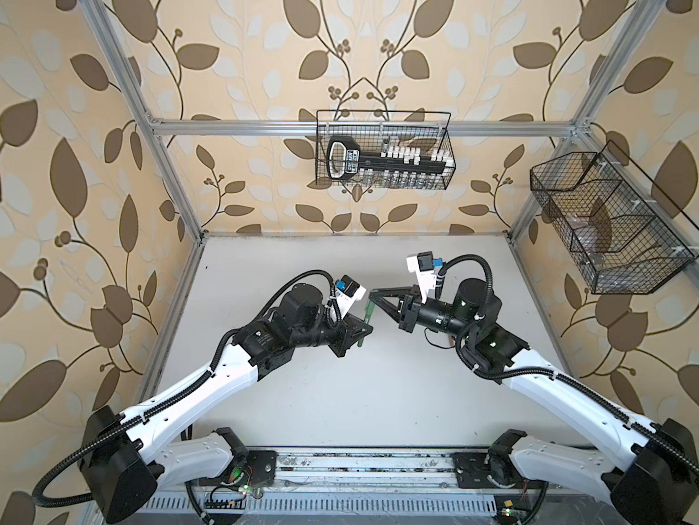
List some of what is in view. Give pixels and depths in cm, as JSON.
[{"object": "aluminium frame back bar", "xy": [307, 128], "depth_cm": 91.2}, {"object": "black tool with white bits", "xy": [345, 161], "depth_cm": 85.2}]
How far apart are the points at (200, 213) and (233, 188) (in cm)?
18.6
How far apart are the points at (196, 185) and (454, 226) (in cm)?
91.7
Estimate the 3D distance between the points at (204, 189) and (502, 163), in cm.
96.7
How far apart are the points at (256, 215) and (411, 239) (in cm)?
56.8
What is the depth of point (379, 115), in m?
0.922
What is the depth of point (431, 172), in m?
0.884
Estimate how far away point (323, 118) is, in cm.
92.7
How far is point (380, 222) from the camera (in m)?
1.226
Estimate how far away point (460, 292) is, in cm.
55.5
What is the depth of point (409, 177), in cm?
88.9
